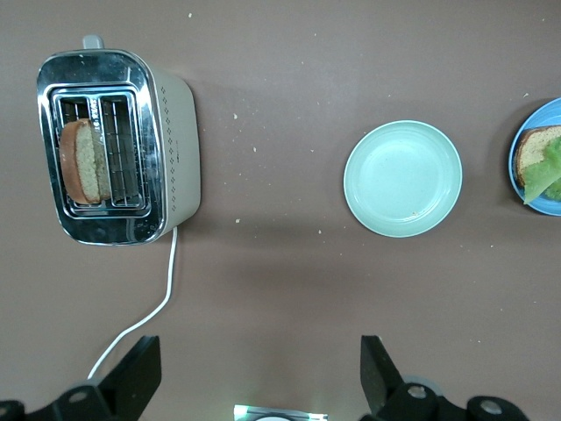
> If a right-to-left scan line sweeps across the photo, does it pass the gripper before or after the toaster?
Before
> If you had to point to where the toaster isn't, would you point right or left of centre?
Right
